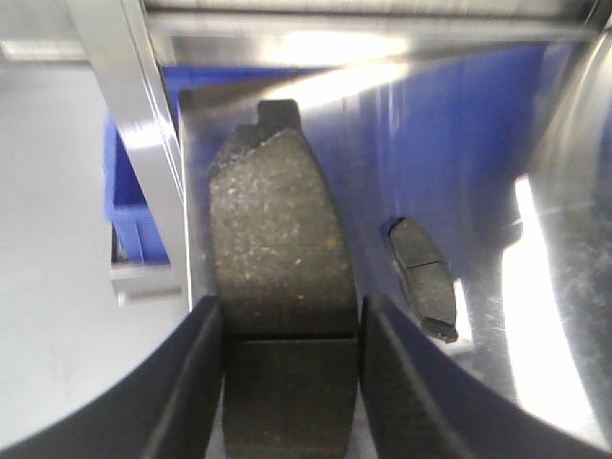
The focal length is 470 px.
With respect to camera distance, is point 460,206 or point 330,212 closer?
point 330,212

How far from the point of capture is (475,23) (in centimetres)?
60.2

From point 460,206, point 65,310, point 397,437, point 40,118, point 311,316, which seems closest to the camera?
point 397,437

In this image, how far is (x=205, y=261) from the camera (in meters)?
0.389

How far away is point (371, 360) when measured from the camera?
10.4 cm

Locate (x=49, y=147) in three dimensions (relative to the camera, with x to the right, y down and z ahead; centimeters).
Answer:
(-84.1, -21.1, 162.9)

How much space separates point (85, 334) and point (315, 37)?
3.282ft

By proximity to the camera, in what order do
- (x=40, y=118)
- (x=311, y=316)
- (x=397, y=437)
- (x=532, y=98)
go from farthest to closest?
1. (x=40, y=118)
2. (x=532, y=98)
3. (x=311, y=316)
4. (x=397, y=437)

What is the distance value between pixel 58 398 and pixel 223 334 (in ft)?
3.902

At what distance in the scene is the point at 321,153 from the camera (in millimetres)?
471

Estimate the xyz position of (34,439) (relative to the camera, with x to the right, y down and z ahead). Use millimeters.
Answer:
(-33, 30, 61)

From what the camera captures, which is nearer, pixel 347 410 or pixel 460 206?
pixel 347 410

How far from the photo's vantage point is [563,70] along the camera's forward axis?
56.2 centimetres

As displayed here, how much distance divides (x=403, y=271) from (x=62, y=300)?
1.134 m

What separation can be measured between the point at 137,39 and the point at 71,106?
4.843ft

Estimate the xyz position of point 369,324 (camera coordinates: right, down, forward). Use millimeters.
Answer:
(17, 26, 106)

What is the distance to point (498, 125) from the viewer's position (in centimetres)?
50.0

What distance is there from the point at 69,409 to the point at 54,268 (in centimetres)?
41.2

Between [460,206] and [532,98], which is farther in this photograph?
[532,98]

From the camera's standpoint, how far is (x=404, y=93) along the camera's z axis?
1.750ft

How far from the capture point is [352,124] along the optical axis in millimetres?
499

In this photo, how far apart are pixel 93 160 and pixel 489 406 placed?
5.529 ft

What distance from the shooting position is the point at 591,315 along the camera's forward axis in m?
0.366
